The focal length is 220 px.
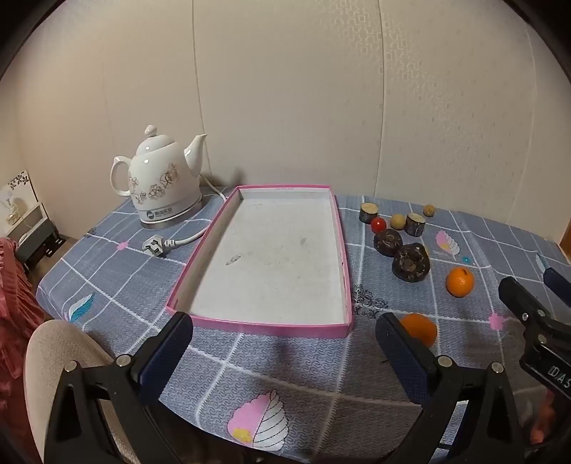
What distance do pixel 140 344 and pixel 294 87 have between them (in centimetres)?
48.4

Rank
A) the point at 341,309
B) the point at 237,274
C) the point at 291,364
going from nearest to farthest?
the point at 291,364
the point at 341,309
the point at 237,274

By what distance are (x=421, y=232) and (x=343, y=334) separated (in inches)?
9.64

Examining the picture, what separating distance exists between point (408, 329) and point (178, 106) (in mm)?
611

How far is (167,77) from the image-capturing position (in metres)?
0.36

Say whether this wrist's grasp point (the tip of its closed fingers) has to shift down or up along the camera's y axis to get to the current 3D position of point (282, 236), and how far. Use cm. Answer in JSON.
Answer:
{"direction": "up", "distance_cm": 5.3}

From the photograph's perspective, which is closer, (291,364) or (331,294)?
(291,364)

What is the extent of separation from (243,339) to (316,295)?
0.312ft

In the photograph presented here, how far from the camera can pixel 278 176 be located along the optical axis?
1.568 ft

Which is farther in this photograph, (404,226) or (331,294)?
(404,226)

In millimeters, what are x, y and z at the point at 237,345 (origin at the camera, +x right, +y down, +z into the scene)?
(-47, 96, 201)

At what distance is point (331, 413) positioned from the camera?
0.464 ft

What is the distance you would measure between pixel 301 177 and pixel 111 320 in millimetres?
446

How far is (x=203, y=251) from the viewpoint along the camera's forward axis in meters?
0.29

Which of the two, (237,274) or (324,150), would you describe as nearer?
(237,274)

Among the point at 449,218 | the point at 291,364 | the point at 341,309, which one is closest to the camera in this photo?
the point at 291,364

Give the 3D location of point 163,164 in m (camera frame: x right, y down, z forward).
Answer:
(-0.217, -0.151, 0.331)

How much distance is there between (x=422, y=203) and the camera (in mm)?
412

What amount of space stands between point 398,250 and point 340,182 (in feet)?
0.80

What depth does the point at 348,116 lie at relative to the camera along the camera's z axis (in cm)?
35.6

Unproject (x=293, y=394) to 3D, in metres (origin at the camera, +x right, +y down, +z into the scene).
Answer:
(0.008, 0.126, 0.158)

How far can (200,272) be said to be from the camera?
10.94 inches

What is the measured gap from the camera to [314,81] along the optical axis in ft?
1.07

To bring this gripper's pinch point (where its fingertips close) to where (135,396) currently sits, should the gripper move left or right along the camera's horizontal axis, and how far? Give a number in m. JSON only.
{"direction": "left", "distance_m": 0.046}

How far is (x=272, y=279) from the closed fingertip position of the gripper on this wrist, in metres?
0.14

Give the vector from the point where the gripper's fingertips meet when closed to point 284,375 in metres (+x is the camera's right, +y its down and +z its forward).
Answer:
(0.001, 0.079, 0.043)

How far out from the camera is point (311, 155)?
16.83 inches
